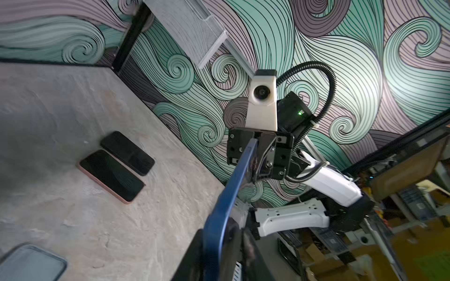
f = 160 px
Teleop here, how wide is the black phone seen at [127, 153] so I can set the jaws?
(1) 135 mm
(2) 35 mm
(3) 69 mm
Answer: 3
how far is it the black phone seen at [127, 153] to the pink-edged phone seen at [112, 175]
(1) 150 mm
(2) 84 mm
(3) 472 mm
(4) 266 mm
Answer: 2
Which is further off, the black phone seen at [127, 153] or the pink-edged phone seen at [112, 175]?
(1) the black phone
(2) the pink-edged phone
Answer: 1
